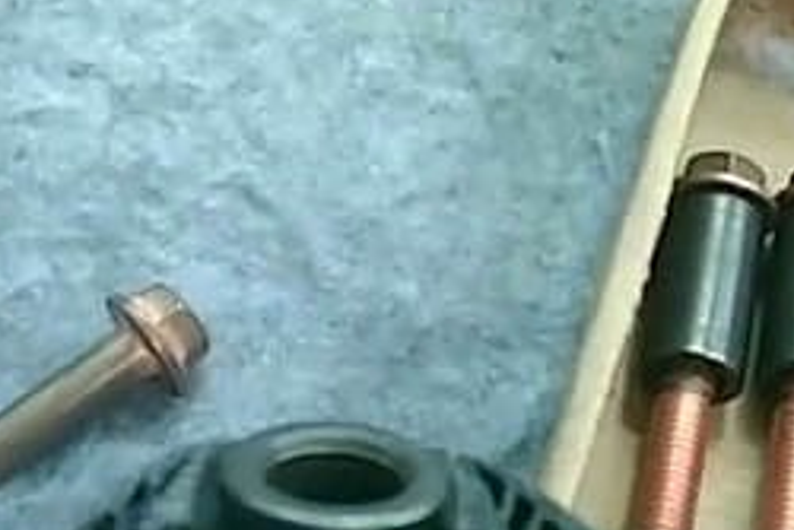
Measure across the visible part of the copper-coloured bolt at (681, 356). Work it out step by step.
Physical size ≈ 1.7 cm
Endpoints: (638, 350), (745, 365)
Size in pixels = √((745 - 638)² + (365 - 350)²) = 108 px
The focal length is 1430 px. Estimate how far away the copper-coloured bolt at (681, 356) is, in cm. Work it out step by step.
Distance = focal length · physical size / size in pixels = 1430 · 1.7 / 108 = 22.5 cm
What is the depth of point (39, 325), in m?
0.242
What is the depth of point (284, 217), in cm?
25.9
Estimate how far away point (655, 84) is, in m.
0.285
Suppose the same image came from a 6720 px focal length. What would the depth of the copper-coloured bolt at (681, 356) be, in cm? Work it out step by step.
Distance = focal length · physical size / size in pixels = 6720 · 1.7 / 108 = 105.8 cm
